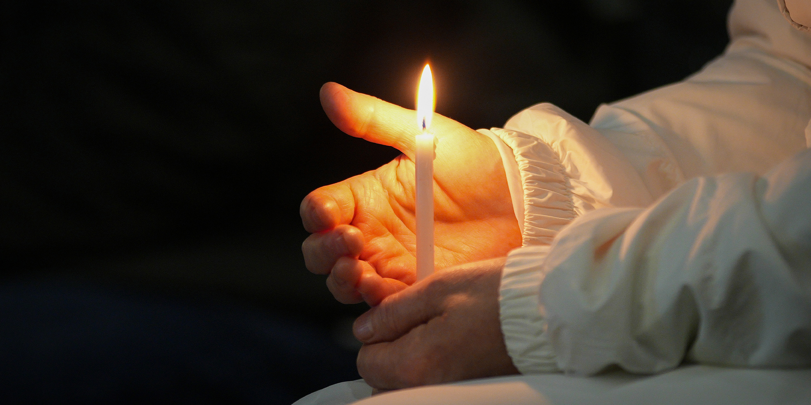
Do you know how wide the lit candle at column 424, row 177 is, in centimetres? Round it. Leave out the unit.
1
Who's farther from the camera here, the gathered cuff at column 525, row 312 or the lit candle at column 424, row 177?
lit candle
